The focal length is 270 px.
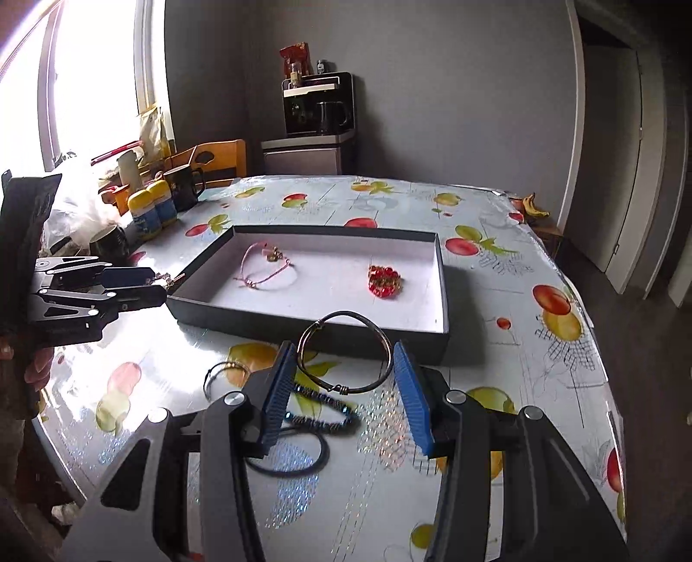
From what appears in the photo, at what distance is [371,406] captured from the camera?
0.187 m

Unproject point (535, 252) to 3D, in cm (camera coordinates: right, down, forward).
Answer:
(31.2, -5.1, 34.7)

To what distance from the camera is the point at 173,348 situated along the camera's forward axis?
23.8 centimetres

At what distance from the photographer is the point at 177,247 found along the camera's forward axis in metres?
0.431

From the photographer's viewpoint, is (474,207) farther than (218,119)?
No

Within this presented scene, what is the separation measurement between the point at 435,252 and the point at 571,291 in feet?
0.680

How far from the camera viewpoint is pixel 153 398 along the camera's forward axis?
0.187 meters

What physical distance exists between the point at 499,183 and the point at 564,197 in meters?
0.457

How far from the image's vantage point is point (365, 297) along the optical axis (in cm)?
28.3

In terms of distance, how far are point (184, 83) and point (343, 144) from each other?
2.922ft

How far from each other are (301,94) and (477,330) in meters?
1.401

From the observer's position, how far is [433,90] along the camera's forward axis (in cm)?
104.7

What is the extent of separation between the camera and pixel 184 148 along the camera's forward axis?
1.013 meters

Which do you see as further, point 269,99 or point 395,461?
point 269,99

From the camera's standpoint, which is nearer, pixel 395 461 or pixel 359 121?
pixel 395 461

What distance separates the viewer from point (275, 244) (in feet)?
1.225

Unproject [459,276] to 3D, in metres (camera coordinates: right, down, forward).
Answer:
(0.144, -0.010, 0.309)
